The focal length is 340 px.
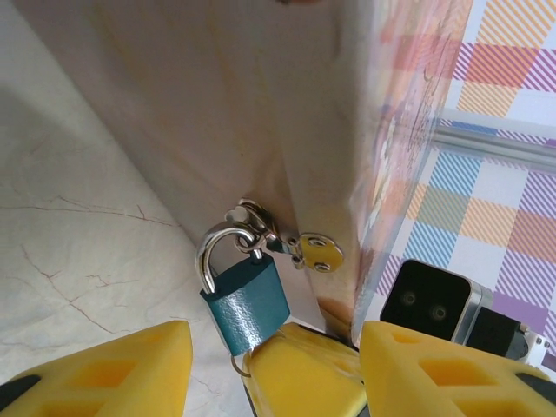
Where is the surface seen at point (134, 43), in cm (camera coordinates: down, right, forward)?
(-3.5, -2.9, 7.1)

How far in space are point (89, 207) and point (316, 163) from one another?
84 mm

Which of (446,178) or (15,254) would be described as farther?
(446,178)

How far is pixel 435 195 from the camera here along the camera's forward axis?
0.743 meters

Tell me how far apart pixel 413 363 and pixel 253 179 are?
0.056m

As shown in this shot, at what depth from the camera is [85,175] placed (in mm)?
110

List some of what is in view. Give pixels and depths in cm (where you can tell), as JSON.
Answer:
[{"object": "shackle", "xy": [209, 252]}, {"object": "padlock", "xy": [248, 302], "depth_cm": 10.3}]

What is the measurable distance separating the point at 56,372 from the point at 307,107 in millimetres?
68

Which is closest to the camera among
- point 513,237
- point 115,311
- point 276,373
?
point 276,373

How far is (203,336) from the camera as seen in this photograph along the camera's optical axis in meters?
0.214

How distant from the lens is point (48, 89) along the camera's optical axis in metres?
0.092

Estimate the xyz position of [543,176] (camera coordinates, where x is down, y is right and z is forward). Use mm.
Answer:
(-67, 554, 692)

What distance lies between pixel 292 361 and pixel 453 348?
59 mm

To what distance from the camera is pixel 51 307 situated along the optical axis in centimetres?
11.4

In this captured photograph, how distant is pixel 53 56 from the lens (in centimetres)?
9.1

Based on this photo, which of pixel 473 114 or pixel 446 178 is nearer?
pixel 473 114

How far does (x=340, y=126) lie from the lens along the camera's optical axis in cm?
6.1

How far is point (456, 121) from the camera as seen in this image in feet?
2.369
